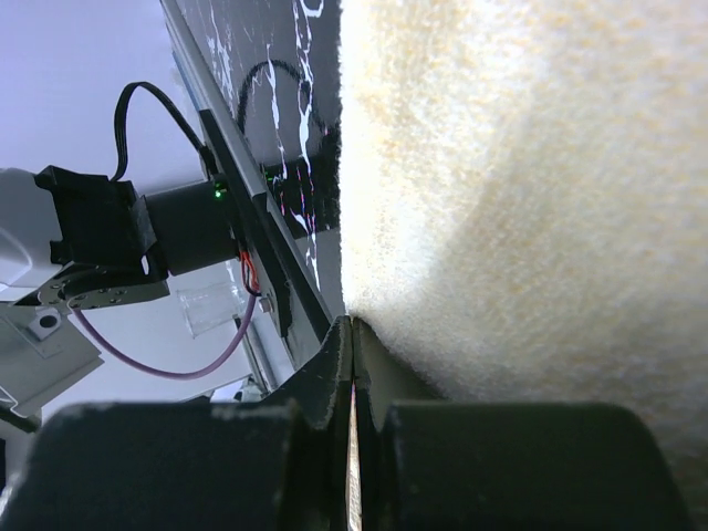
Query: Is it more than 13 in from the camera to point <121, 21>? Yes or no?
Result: Yes
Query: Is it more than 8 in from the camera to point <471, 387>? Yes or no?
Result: No
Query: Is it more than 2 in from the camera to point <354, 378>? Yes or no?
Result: Yes
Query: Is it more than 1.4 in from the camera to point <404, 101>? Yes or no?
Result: Yes
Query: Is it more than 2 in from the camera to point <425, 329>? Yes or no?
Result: Yes
